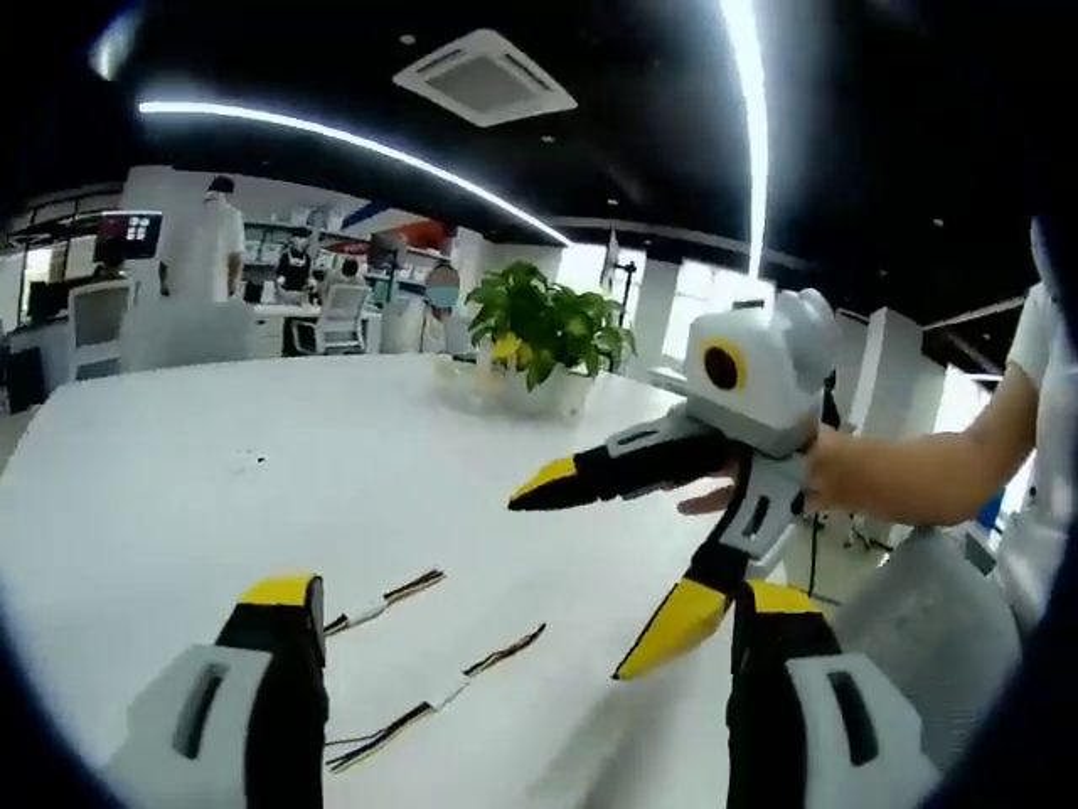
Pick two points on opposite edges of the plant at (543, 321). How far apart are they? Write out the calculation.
Actual size ≈ 31.5 cm
Endpoints: (488, 276), (599, 367)
Apparent size = √((599 − 488)² + (367 − 276)²) = 144 px
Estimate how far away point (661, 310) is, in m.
5.04
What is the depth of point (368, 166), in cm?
372.9
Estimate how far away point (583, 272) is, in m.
5.48
